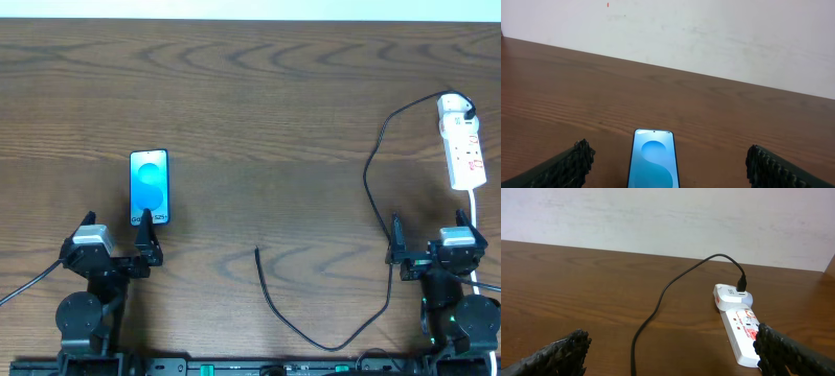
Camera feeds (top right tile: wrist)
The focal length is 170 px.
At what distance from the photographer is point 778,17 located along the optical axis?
0.526 metres

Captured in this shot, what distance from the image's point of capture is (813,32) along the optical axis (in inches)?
21.78

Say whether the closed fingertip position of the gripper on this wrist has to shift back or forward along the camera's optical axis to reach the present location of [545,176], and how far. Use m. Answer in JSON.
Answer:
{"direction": "back", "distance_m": 0.030}

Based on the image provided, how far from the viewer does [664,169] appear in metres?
0.260

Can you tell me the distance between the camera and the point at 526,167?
0.231 metres

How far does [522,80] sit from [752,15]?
64.9 cm

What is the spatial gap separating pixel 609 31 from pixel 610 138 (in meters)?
0.388

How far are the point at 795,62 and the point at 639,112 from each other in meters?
0.587

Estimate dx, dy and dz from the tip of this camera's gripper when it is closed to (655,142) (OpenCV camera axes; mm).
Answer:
(-23, 52, 207)

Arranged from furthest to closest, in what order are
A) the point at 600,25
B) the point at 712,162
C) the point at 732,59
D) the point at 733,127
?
the point at 732,59, the point at 600,25, the point at 733,127, the point at 712,162

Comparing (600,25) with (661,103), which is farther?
(600,25)

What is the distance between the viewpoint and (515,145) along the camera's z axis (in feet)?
0.836

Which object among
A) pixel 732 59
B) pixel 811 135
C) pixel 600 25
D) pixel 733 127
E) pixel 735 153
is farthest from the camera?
pixel 732 59

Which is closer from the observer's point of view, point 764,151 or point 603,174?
point 764,151

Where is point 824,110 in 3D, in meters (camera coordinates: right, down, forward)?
(0.532, 0.055, 0.574)

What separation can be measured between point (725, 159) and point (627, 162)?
176 mm

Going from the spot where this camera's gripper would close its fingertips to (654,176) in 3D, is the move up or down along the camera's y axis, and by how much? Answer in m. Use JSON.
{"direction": "down", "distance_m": 0.087}

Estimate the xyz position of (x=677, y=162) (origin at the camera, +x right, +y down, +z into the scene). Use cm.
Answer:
(1.5, 11.6, 28.7)

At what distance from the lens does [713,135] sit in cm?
35.9

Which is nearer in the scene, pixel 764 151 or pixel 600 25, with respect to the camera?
pixel 764 151

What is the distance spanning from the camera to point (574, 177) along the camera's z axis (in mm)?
85

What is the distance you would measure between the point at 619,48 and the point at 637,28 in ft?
0.306

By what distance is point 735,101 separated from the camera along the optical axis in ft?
1.646

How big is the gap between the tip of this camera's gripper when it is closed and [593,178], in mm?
196

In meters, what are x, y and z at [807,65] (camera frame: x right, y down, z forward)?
(0.505, -0.103, 0.613)

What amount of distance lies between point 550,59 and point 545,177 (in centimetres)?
55.2

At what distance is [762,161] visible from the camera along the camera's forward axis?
0.273 ft
